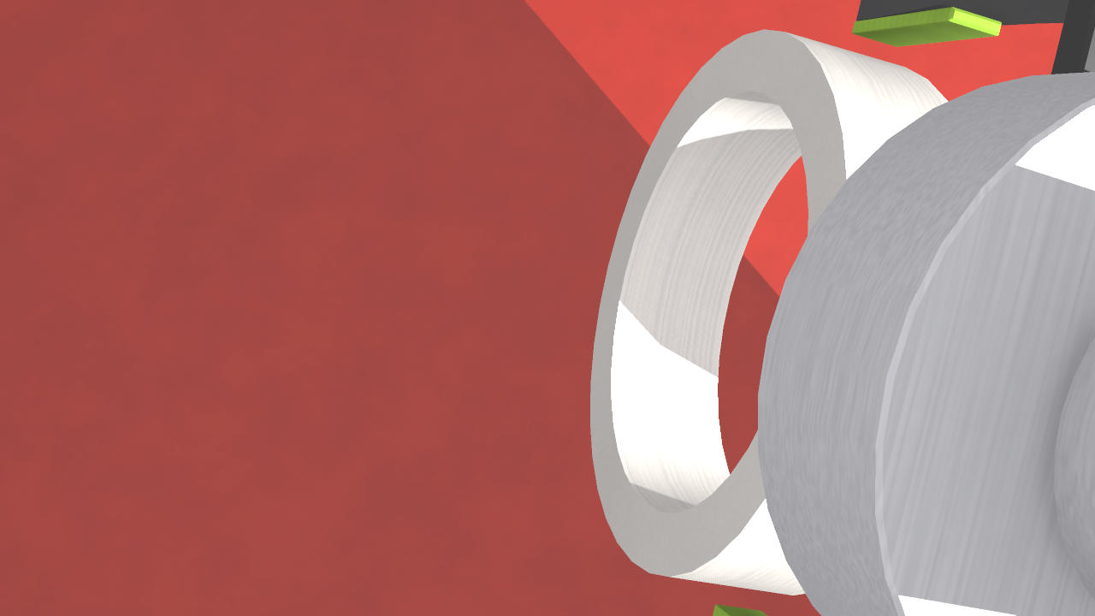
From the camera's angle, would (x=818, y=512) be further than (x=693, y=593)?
No

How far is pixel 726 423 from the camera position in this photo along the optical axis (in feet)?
3.703

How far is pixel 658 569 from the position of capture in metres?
0.239

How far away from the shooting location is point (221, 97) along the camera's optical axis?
3.868ft

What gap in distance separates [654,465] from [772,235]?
911mm

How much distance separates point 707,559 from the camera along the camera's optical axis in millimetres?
222

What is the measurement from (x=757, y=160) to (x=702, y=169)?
1.1cm

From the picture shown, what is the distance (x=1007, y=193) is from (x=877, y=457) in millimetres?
29

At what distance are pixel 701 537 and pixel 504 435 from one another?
0.904 metres

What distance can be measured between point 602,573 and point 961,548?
986 millimetres

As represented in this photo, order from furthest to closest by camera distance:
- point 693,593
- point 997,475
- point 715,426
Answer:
1. point 693,593
2. point 715,426
3. point 997,475

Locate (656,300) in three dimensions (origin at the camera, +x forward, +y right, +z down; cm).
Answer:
(28.5, 2.2, -0.2)

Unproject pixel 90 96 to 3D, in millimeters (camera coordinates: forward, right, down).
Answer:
(1179, -389, -180)

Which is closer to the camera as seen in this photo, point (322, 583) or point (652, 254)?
point (652, 254)

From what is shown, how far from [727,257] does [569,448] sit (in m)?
0.846

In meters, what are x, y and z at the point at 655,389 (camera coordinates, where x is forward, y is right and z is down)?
(0.281, 0.022, 0.017)

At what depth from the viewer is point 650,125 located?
117.6 cm

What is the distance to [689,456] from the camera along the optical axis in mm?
274

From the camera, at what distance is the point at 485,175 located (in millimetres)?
1167

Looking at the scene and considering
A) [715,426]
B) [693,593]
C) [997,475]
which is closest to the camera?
[997,475]

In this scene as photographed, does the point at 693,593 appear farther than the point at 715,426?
Yes

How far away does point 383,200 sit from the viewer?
116.3 centimetres

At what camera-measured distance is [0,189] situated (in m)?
1.163
